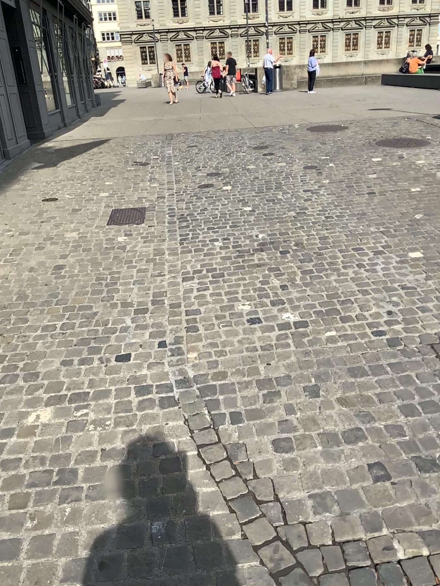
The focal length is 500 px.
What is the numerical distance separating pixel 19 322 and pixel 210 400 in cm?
147

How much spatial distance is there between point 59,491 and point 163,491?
0.40m

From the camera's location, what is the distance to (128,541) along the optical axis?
5.71 ft

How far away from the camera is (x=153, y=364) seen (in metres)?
2.74

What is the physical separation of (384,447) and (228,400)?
0.74 metres

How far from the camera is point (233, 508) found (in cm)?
186

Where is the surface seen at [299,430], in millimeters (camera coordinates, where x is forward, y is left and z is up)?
(2209, -351, -608)

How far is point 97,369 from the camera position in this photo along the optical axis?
271 cm

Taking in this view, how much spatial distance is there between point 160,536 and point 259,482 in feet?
1.42

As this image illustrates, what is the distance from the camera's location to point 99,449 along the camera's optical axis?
7.08 feet

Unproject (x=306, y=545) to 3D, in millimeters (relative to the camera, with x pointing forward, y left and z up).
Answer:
(1706, -294, -858)

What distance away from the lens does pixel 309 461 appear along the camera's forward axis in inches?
80.6

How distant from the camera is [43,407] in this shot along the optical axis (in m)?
2.43

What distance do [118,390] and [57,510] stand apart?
2.45 feet

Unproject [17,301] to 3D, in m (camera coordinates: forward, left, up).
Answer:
(3.46, 1.40, -0.06)

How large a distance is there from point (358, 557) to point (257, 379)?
104cm

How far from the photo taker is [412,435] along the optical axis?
2114 mm

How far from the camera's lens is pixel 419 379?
2.45 meters
